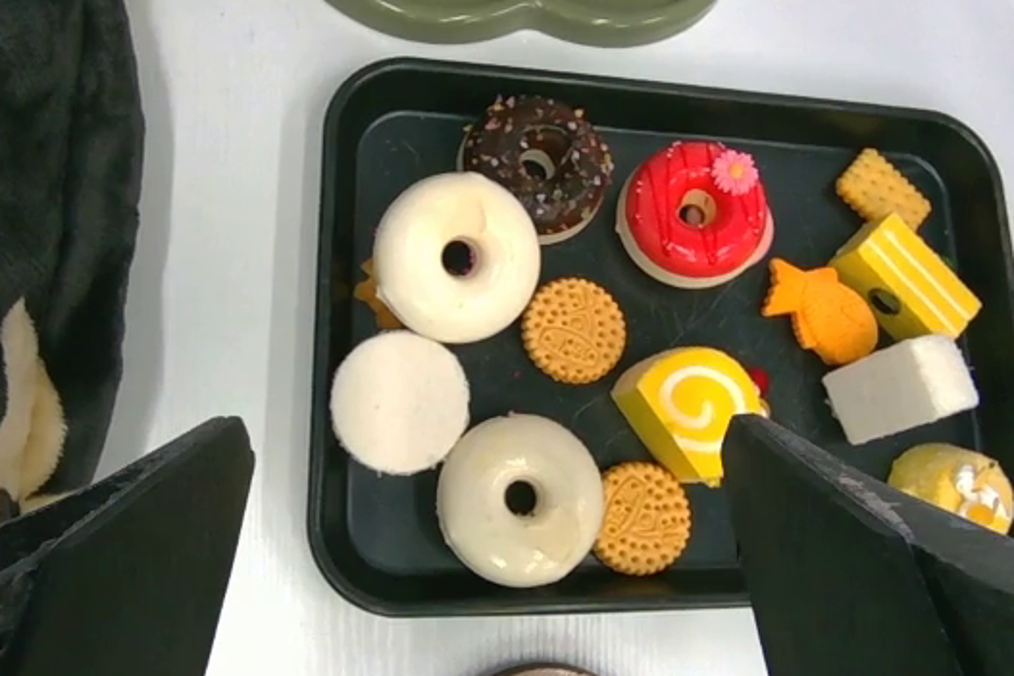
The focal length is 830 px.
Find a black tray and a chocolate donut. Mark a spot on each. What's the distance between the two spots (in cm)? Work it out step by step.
Black tray: pixel (406, 104), depth ≈ 39.0 cm
Chocolate donut: pixel (532, 145), depth ≈ 38.1 cm
Offset across the image ≈ 6.2 cm
Depth offset = 39.0 - 38.1 = 0.9 cm
Total distance = √(offset across the image² + depth offset²) = √(6.2² + 0.9²) = 6.3 cm
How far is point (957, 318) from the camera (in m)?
0.40
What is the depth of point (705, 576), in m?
0.37
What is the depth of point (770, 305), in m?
0.40
